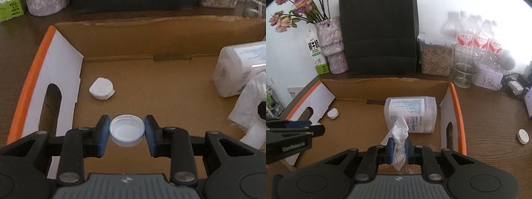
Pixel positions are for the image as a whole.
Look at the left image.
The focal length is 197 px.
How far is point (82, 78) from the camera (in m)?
0.27
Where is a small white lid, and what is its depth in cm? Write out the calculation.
Location: (101, 88)
Edge pixels: (94, 97), (111, 80)
Size in pixels = sqrt((111 - 94)**2 + (97 - 80)**2) = 24 px
Actual size ~ 3.0 cm
Depth = focal length * actual size / size in pixels = 197 * 3.0 / 24 = 24.6 cm
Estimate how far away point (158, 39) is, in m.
0.26
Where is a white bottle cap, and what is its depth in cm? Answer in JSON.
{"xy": [127, 130], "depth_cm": 13.2}
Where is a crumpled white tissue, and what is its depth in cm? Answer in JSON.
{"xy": [253, 106], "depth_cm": 17.1}
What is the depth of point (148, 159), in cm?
19.0
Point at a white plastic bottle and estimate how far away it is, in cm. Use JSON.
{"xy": [248, 69], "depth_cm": 19.0}
